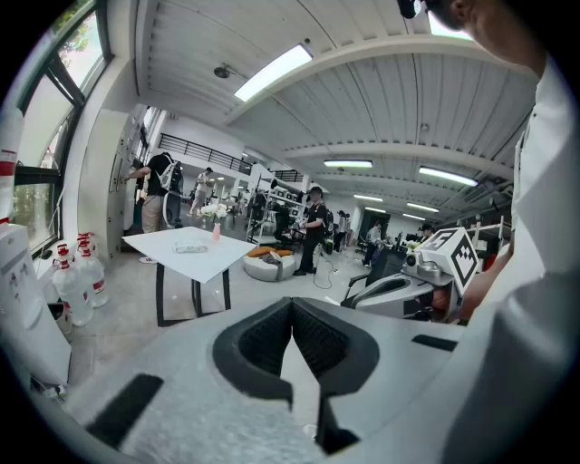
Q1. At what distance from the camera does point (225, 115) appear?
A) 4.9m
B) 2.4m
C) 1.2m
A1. B

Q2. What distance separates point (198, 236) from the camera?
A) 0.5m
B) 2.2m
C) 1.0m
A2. C

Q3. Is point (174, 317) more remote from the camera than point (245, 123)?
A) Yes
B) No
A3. B

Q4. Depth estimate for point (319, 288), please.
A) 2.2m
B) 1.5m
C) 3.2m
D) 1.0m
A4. A

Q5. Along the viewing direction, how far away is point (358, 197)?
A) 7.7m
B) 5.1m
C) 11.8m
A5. B

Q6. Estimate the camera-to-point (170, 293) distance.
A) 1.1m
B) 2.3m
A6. A

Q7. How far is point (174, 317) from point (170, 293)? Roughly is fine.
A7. 0.4m

